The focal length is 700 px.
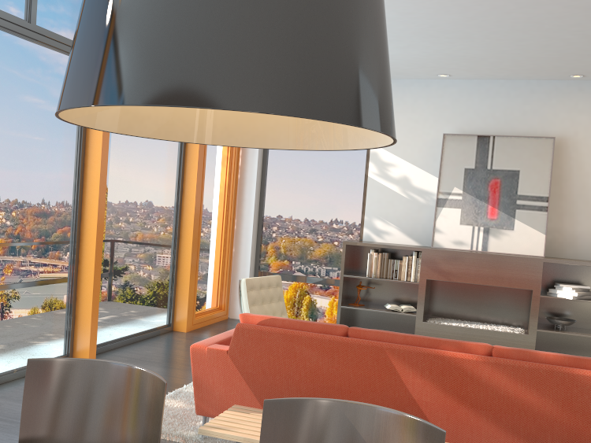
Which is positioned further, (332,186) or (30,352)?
(332,186)

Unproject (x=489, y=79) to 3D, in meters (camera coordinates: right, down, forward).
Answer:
(2.24, -1.64, 8.31)

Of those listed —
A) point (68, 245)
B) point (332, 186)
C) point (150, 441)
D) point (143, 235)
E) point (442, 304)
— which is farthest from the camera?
point (332, 186)

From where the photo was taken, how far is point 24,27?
5.12m

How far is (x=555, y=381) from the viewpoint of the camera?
3.51 meters

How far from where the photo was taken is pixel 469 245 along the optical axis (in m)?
8.00

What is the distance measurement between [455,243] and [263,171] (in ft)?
8.66

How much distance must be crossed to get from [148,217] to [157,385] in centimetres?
535

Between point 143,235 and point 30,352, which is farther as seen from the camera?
point 143,235

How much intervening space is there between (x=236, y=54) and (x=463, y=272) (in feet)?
23.3

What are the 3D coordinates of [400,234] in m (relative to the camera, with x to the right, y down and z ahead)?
(1.27, 0.16, 8.58)

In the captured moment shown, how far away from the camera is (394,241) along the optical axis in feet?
28.2

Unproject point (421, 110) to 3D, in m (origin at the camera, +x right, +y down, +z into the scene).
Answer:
(1.50, -1.33, 8.53)

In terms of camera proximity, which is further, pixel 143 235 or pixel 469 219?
pixel 469 219

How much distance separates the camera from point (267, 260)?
361 inches

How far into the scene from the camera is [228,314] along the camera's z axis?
9149mm

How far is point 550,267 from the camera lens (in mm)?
7956

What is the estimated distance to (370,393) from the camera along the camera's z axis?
382 centimetres

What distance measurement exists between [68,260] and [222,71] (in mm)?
5336

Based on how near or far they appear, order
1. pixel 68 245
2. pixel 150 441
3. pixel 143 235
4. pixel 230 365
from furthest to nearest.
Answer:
pixel 143 235 → pixel 68 245 → pixel 230 365 → pixel 150 441

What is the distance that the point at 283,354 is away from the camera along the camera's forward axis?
393cm

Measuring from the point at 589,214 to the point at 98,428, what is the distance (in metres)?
7.08

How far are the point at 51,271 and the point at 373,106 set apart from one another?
5.15 meters
